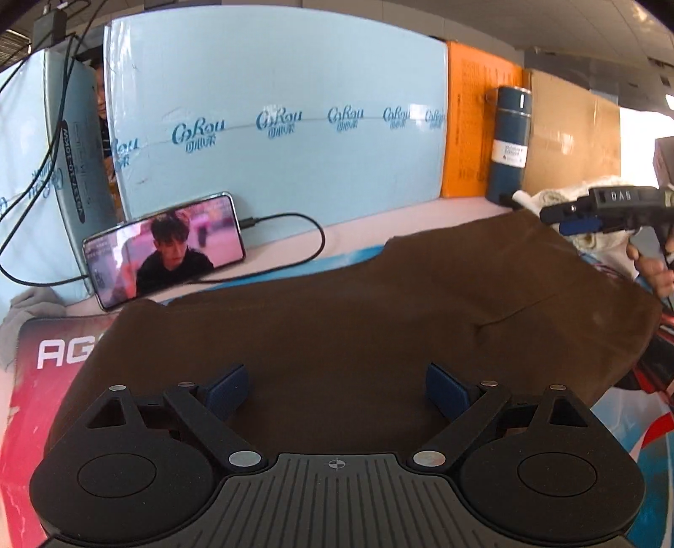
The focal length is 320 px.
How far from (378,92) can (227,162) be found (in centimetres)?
21.0

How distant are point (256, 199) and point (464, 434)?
0.300 m

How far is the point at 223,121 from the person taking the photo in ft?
0.835

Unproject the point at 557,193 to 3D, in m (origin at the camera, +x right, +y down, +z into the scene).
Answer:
(0.303, -0.134, 0.342)

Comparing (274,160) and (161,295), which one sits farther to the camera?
(274,160)

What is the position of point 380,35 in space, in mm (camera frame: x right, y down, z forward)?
(53, -320, 295)

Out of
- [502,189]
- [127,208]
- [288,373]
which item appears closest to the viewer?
[288,373]

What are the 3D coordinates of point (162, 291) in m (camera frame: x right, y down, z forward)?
(-0.167, 0.001, 0.267)

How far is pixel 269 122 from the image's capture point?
0.925 feet

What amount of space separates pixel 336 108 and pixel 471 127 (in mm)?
278

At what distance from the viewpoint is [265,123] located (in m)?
0.280

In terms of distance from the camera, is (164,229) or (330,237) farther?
(330,237)

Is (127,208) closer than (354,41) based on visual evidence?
Yes

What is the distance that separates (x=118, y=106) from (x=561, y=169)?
73.4 centimetres

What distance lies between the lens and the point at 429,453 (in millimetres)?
63

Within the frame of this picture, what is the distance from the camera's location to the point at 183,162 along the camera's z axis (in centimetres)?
25.1

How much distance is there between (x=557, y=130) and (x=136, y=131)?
688 millimetres

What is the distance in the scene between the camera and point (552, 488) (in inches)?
1.72

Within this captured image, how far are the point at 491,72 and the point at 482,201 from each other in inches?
9.71

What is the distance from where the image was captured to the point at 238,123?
26.4cm

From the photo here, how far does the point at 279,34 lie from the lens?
23.7cm

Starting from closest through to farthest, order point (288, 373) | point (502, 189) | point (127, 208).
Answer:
point (288, 373)
point (127, 208)
point (502, 189)

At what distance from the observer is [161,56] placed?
0.187 m
